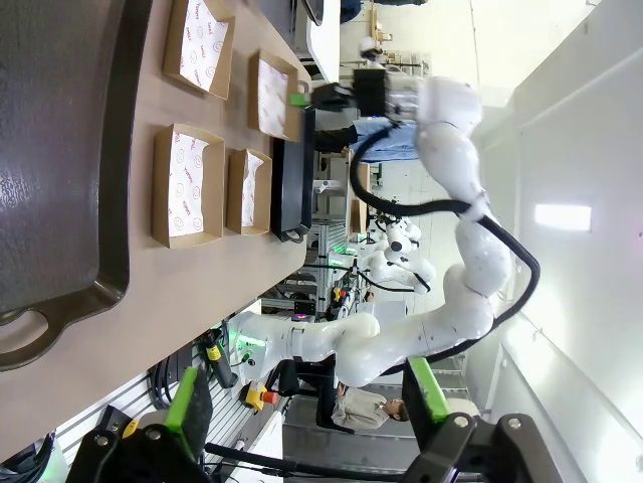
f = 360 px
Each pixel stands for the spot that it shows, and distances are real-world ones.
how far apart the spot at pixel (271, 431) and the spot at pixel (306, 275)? ~1621 mm
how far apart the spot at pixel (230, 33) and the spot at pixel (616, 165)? ~2461 mm
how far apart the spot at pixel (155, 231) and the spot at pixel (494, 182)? ~4842 mm
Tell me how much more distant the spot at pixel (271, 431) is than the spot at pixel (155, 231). ~773 mm
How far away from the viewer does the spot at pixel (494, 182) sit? ~4443 mm
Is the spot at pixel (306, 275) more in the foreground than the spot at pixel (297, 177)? No
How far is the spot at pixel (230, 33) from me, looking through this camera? ~493 mm
